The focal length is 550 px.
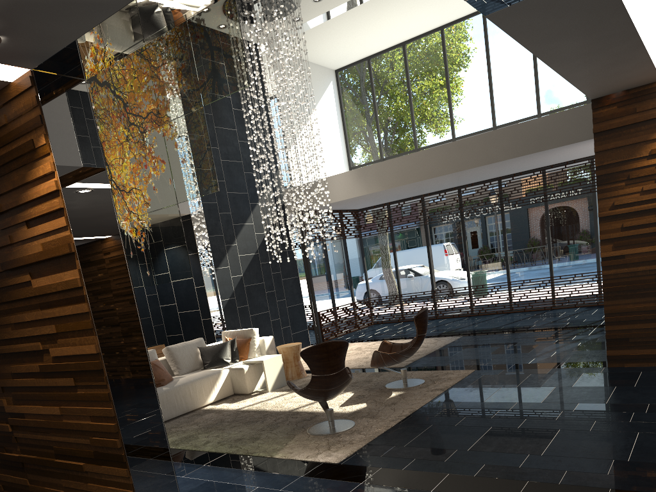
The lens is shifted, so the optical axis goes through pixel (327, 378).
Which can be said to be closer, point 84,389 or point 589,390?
point 84,389

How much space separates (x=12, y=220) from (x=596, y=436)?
4255 mm

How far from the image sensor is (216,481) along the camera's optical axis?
4.60m

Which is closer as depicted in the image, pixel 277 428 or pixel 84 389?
pixel 84 389

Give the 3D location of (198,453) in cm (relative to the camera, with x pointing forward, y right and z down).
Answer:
(545, -127, 74)

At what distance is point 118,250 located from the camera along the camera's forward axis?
3225mm

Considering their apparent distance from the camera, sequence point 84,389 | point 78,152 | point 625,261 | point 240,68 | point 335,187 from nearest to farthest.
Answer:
point 78,152 < point 84,389 < point 240,68 < point 625,261 < point 335,187

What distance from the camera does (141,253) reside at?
15.1ft

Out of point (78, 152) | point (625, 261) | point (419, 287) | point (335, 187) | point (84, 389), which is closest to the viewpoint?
point (78, 152)

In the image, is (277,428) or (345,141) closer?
(277,428)

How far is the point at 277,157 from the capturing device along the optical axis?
924 cm

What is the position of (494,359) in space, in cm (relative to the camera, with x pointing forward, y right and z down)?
(755, 228, -27)

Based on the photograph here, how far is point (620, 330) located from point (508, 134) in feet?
14.6

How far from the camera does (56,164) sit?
2936 millimetres

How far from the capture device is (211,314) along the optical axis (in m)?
9.56

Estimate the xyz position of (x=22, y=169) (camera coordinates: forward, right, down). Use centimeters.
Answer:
(309, -171, -117)

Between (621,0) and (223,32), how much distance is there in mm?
2407

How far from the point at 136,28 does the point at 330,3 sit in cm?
842

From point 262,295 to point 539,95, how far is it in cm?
648

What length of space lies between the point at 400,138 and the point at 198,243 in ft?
18.7

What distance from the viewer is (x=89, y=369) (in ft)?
10.4

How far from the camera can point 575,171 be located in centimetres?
1043

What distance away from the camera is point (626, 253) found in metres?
5.77
